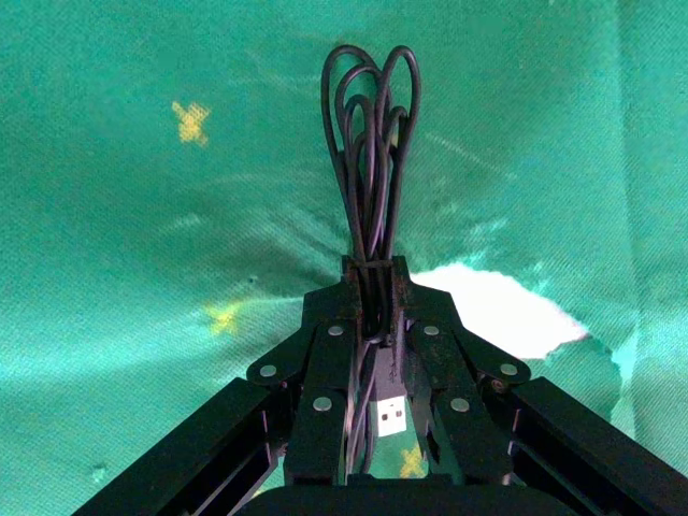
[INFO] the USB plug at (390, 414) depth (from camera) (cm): 15.8
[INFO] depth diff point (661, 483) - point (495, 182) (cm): -10.2
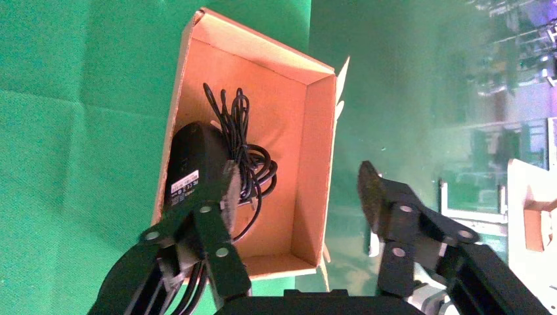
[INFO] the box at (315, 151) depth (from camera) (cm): 35.8
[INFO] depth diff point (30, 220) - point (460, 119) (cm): -176.5
